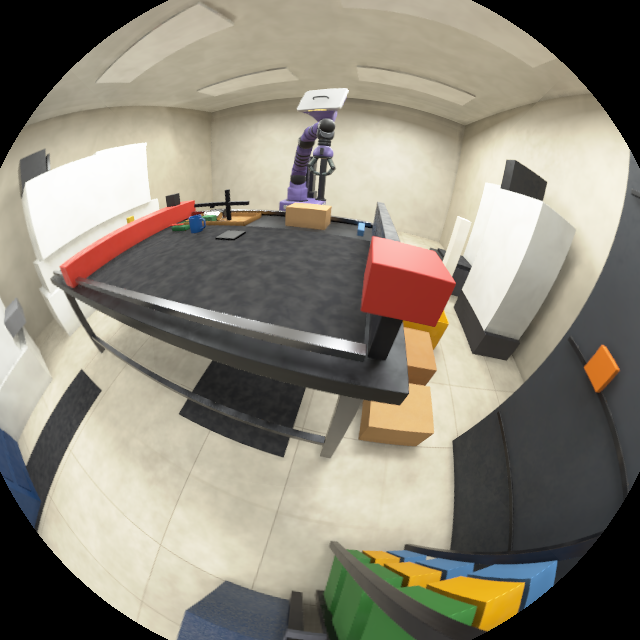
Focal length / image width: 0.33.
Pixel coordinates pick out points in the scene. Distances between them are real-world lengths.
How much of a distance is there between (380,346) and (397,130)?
496.2cm

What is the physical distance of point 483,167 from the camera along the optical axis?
2146 millimetres

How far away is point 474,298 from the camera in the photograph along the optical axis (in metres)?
1.72

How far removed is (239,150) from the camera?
3804mm

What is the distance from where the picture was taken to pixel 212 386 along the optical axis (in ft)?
3.98

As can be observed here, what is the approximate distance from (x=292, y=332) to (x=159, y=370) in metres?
1.45

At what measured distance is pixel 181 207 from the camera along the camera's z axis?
1.16 m

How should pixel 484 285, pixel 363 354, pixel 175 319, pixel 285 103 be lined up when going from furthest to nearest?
pixel 285 103
pixel 484 285
pixel 175 319
pixel 363 354

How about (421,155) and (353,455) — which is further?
(421,155)

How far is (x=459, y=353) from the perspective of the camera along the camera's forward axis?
5.288 feet

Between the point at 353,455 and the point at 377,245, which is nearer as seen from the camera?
the point at 377,245

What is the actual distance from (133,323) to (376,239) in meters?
0.67

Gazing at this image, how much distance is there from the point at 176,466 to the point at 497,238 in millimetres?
2883

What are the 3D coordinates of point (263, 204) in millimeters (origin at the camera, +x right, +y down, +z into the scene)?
(-1416, -2895, 4684)

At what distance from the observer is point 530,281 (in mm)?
1088

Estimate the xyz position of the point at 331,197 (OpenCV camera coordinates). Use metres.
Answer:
(0.261, -2.783, 4.297)

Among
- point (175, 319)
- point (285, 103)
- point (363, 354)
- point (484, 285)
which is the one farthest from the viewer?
point (285, 103)

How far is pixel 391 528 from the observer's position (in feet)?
2.13

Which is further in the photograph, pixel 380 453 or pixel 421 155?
pixel 421 155

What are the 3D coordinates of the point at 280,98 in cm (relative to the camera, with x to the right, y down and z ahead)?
(-87.7, -491.6, 283.4)

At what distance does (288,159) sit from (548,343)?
5.48 m

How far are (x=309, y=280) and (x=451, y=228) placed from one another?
448.4 centimetres

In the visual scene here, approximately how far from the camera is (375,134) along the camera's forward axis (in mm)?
3148
